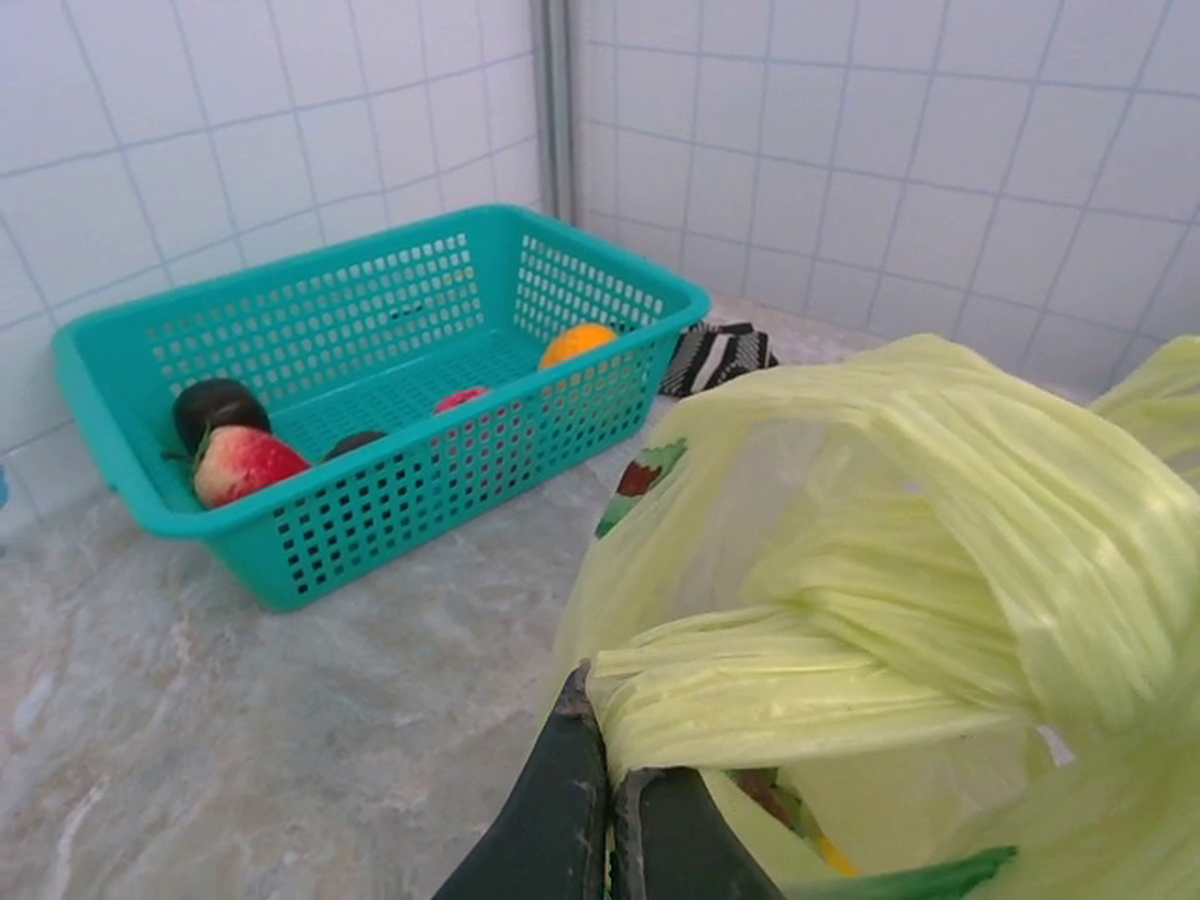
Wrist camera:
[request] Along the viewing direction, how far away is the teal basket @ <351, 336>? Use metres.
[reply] ~0.577 metres
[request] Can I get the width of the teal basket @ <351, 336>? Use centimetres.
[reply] ~33.5 centimetres
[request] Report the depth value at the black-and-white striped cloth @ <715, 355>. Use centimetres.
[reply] ~58.6 centimetres
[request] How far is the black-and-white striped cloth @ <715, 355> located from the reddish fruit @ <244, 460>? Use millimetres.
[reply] ~349 millimetres
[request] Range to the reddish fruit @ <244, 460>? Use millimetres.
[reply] ~439 millimetres
